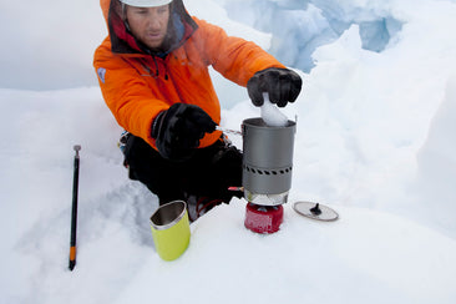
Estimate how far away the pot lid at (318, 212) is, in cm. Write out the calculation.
Opposite edges: (293, 205), (339, 217)
Physical size ≈ 15.1 cm
Size in the image = √((339 - 293)² + (217 - 205)²) = 48 px
Focal length ≈ 280 px
Depth = focal length × physical size / size in the image = 280 × 15.1 / 48 = 88.1 cm
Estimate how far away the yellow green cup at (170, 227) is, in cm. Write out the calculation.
Opposite edges: (171, 202), (171, 261)
Physical size ≈ 15.5 cm
Size in the image = 261 - 202 = 59 px
Depth = focal length × physical size / size in the image = 280 × 15.5 / 59 = 73.6 cm
